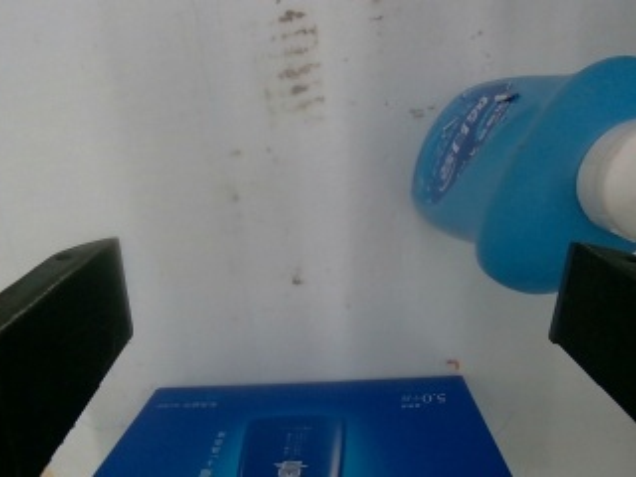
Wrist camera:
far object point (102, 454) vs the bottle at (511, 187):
point (102, 454)
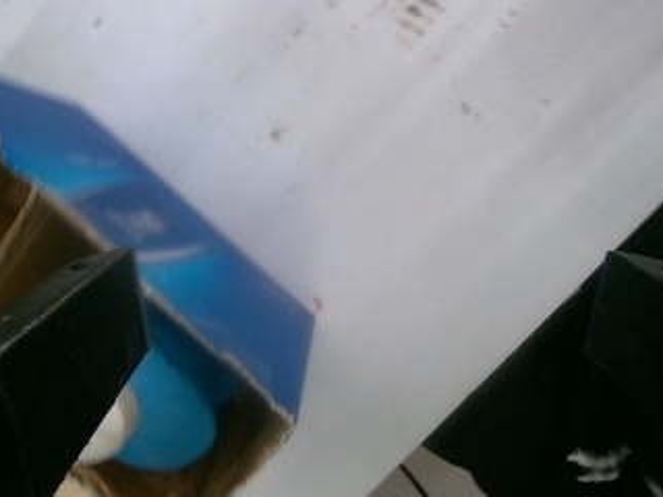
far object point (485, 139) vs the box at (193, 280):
point (485, 139)
